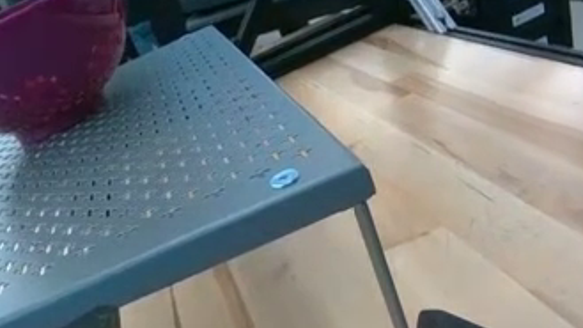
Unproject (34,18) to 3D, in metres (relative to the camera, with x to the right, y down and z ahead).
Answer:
(-0.123, -0.070, 0.269)

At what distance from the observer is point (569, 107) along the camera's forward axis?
463 millimetres

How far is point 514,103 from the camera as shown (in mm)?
491

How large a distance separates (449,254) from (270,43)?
53.6 centimetres

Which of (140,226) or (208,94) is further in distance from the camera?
(208,94)

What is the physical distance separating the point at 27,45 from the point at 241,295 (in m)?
0.199

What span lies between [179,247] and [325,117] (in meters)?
0.429

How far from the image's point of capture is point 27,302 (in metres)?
0.155

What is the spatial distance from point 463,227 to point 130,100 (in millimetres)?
218

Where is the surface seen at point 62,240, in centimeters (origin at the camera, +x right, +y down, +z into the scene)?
(-7.7, 2.5, 18.4)

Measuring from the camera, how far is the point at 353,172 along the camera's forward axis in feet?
0.541

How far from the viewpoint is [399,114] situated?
1.765ft

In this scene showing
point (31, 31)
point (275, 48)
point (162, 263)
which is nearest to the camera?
point (162, 263)

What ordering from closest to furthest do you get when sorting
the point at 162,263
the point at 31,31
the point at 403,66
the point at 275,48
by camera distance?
1. the point at 162,263
2. the point at 31,31
3. the point at 403,66
4. the point at 275,48

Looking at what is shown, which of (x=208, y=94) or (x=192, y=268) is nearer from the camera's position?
(x=192, y=268)

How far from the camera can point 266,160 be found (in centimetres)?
18.6

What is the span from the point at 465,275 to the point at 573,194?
92 millimetres

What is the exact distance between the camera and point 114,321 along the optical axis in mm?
93

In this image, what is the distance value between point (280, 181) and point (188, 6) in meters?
0.866

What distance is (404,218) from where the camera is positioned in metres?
0.398

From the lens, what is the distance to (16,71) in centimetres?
27.5

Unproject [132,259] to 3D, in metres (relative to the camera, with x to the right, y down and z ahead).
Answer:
(-0.046, 0.027, 0.158)
